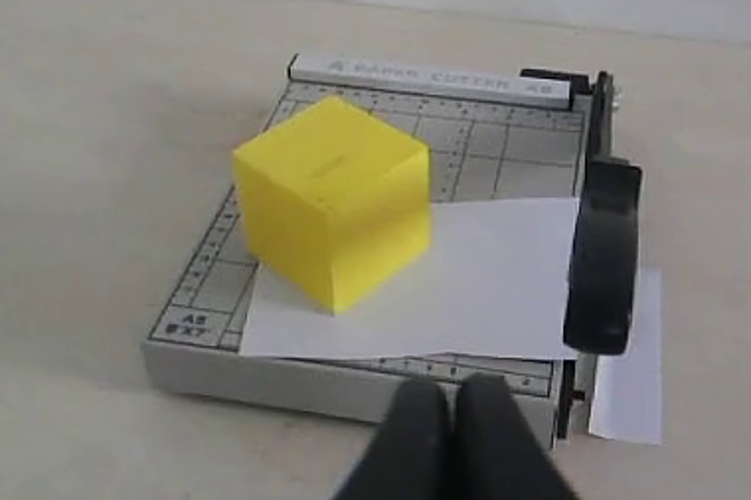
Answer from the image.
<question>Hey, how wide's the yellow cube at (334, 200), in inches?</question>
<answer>I'd say 3.7 in.</answer>
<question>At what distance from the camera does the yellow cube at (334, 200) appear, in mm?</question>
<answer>That's 394 mm.</answer>
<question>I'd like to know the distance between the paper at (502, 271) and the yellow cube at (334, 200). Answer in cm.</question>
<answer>They're about 9.4 cm apart.</answer>
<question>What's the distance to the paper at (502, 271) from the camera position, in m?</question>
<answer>The camera is 0.445 m from the paper at (502, 271).</answer>
